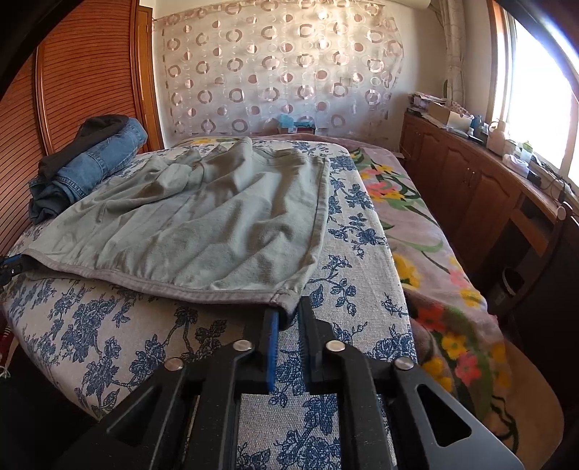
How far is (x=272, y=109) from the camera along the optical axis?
1.794 meters

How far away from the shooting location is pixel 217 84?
1.632 metres

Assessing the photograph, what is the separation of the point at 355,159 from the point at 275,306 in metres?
1.195

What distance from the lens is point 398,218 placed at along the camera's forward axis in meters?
0.691

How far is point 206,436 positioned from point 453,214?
5.234 ft

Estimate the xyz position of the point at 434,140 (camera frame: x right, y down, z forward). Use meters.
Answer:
(1.104, -0.815, 1.271)

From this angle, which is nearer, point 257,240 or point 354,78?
point 257,240

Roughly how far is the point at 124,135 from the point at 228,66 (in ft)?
5.999

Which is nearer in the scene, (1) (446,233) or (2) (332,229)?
(2) (332,229)

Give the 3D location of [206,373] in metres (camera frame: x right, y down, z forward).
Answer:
(-0.028, 0.043, 0.069)

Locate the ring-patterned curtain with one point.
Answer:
(282,72)

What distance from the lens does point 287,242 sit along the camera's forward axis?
191mm

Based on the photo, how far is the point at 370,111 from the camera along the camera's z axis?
1.677m

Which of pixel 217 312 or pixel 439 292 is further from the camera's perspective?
pixel 439 292

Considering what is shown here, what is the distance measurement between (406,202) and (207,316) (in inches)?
33.68

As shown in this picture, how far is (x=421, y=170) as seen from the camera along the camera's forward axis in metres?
1.506

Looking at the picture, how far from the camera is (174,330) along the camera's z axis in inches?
5.47

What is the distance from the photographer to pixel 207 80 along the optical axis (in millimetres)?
1598

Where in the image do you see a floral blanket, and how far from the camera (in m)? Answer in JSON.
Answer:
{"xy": [416, 224], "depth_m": 0.670}
